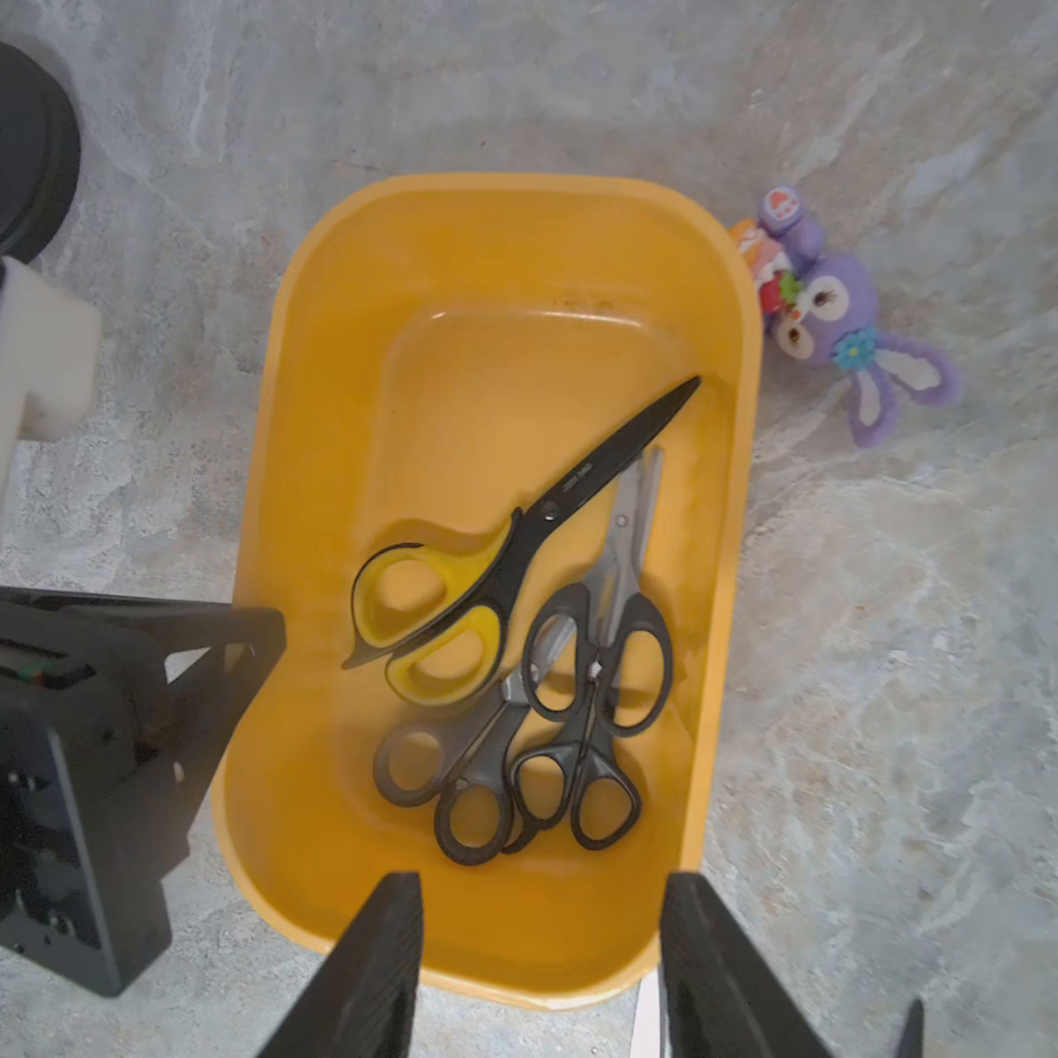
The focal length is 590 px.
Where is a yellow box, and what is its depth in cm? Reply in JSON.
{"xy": [491, 310], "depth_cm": 26.3}
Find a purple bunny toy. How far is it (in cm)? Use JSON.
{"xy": [815, 288], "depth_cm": 21.3}
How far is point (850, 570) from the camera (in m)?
0.237
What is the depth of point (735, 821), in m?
0.240
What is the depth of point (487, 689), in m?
0.253
